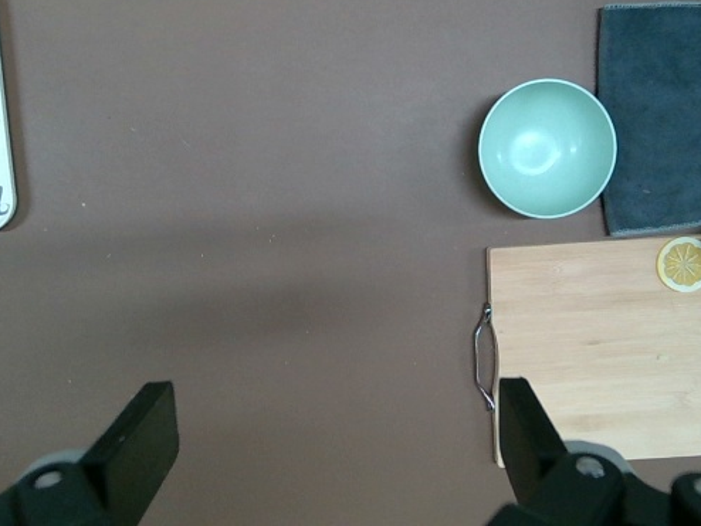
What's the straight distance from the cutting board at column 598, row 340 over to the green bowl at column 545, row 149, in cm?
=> 21 centimetres
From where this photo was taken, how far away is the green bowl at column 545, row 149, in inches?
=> 22 inches
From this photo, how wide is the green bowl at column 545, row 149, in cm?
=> 13 centimetres
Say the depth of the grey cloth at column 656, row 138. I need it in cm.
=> 57 centimetres
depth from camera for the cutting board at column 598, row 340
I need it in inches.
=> 23 inches
